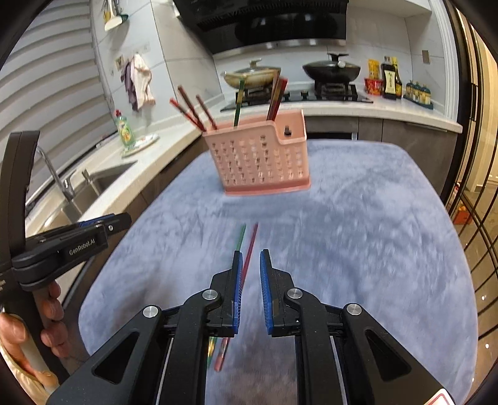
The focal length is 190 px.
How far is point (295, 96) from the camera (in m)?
0.829
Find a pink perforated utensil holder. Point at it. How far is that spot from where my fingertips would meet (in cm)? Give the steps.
Where the fingertips would meet: pixel (251, 262), depth ~ 12.9 cm
Pink perforated utensil holder: pixel (258, 156), depth ~ 33.8 cm
Forward = object depth - fingertip depth = 33.8 - 12.9 = 20.9 cm
Right of the fingertips ~ 1.4 cm
Down from the fingertips ~ -13.1 cm
Total distance = sqrt(forward**2 + right**2 + down**2) = sqrt(20.9**2 + 1.4**2 + (-13.1)**2) = 24.7 cm
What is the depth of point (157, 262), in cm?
30.7
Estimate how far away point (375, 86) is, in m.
0.792
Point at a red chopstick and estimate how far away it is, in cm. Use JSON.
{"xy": [173, 102], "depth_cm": 27.8}
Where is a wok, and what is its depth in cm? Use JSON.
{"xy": [334, 70], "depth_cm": 66.4}
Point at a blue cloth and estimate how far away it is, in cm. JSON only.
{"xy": [370, 236], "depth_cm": 24.7}
